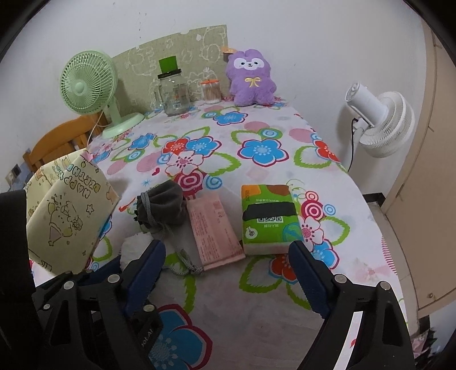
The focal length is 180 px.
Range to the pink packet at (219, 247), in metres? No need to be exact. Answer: 0.16 metres
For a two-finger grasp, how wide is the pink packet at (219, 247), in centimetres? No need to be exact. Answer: 4 centimetres
